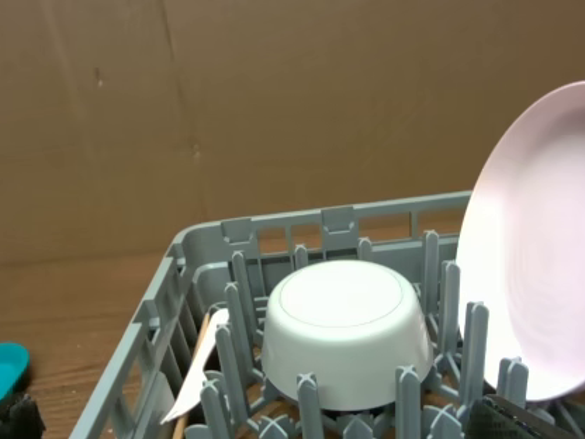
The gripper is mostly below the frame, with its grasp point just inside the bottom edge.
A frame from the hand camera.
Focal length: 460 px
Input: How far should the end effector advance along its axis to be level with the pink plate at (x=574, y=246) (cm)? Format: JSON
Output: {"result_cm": 16.8}
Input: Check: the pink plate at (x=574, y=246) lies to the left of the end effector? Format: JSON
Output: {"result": false}
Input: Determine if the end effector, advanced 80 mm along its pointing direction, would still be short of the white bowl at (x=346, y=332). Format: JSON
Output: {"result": true}
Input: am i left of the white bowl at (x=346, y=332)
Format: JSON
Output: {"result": true}
